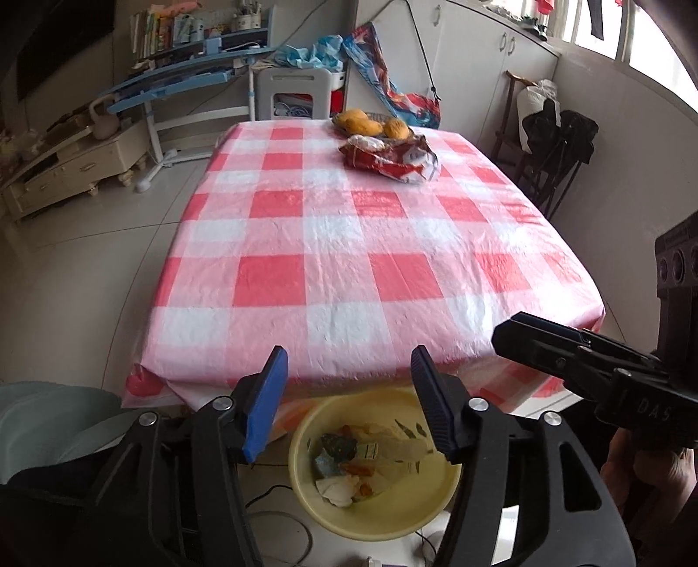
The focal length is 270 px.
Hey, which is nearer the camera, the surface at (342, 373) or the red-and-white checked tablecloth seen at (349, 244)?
surface at (342, 373)

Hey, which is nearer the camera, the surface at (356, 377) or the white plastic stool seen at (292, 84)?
surface at (356, 377)

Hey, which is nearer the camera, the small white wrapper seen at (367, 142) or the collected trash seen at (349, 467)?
small white wrapper

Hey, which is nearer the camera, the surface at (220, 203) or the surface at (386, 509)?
surface at (220, 203)

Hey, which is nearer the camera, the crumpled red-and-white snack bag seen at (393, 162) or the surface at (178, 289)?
surface at (178, 289)

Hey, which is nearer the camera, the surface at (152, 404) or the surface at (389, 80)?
surface at (152, 404)

